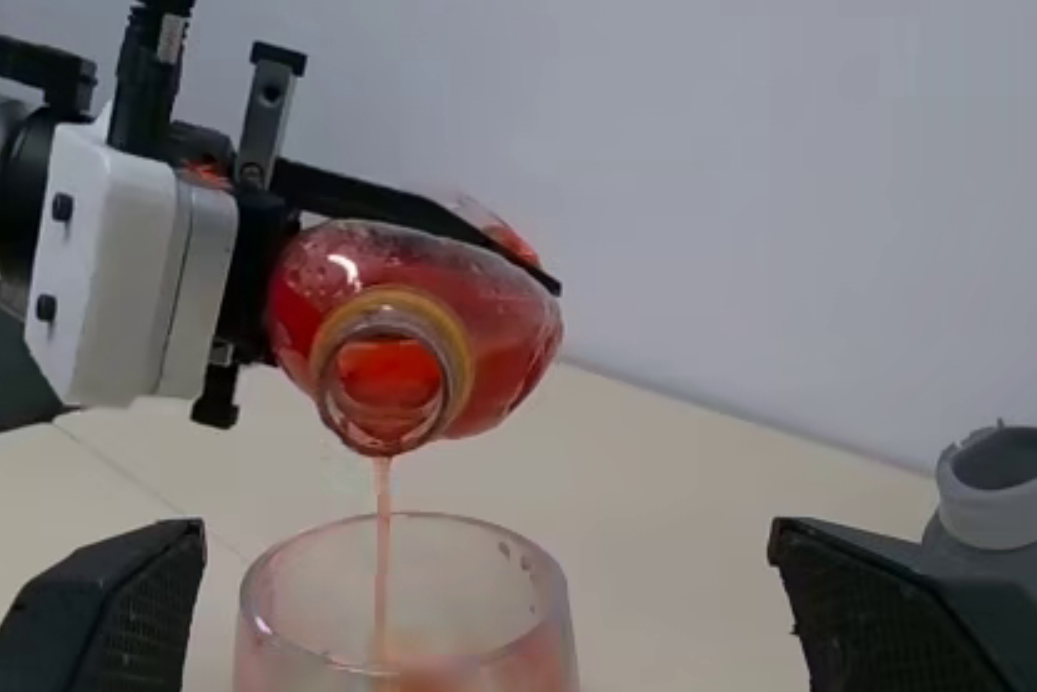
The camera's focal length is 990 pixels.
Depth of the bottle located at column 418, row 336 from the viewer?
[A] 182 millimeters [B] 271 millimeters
A
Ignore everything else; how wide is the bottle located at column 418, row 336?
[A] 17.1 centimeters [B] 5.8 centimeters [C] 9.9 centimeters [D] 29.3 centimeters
B
